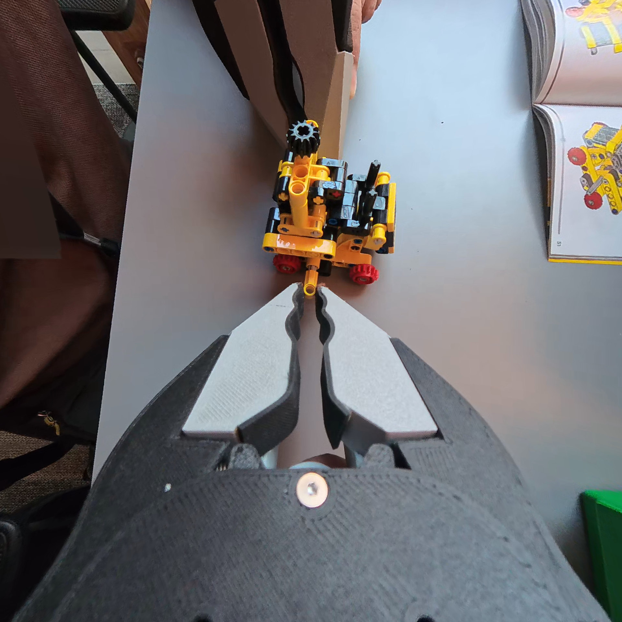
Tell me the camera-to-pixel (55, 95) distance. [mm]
approximately 210 millimetres
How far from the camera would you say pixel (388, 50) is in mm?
approximately 200 millimetres
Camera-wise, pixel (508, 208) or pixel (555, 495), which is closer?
pixel (555, 495)
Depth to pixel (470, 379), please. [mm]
approximately 161 millimetres
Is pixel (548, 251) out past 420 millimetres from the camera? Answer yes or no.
no
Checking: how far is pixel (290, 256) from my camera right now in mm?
approximately 150 millimetres
